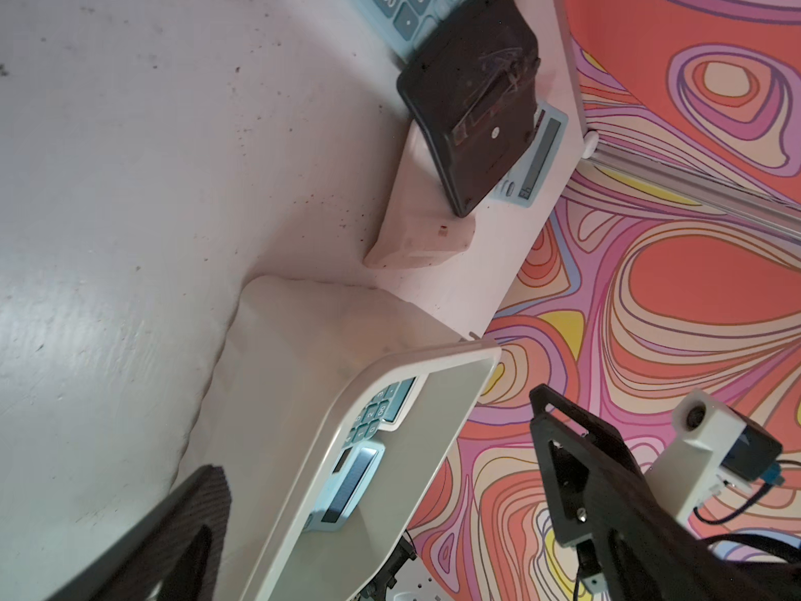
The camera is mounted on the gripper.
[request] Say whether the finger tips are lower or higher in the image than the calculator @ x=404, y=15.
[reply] lower
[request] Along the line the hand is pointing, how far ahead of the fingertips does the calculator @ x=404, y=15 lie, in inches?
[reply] around 8.9 inches
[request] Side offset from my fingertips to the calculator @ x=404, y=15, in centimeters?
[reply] 1.4 centimeters to the left
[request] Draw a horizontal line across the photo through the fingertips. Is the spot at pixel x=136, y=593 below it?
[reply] yes
